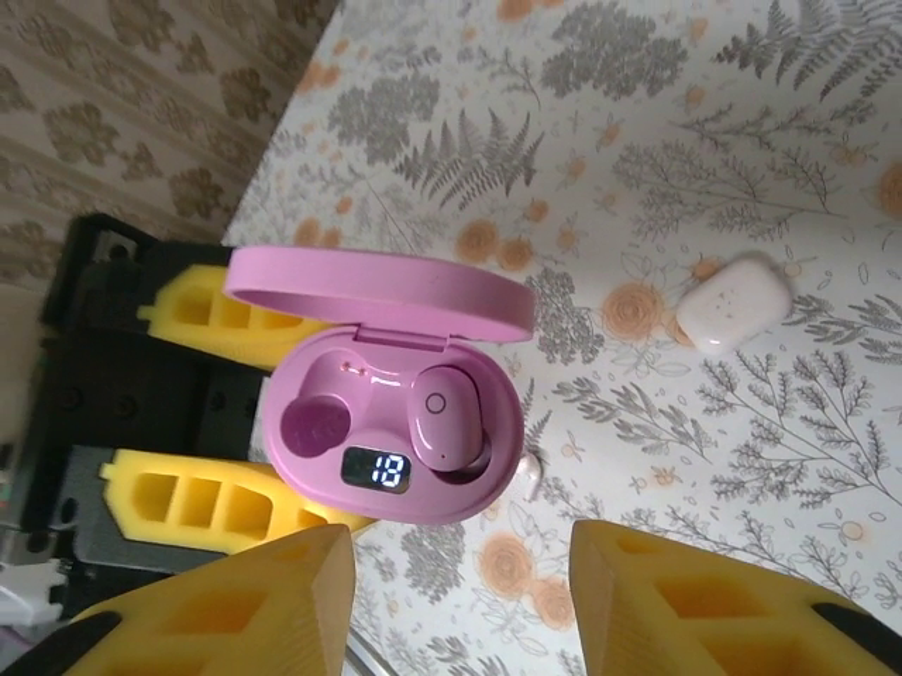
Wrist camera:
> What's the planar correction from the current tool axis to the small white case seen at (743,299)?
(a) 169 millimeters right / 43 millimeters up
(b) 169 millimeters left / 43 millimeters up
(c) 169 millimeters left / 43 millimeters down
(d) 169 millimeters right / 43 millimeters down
d
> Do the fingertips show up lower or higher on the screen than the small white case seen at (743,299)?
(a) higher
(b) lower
b
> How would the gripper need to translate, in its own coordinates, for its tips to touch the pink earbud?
3 millimeters left / 13 millimeters up / 25 millimeters forward.
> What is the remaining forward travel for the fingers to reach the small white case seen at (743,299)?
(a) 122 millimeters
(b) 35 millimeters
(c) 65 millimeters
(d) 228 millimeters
d
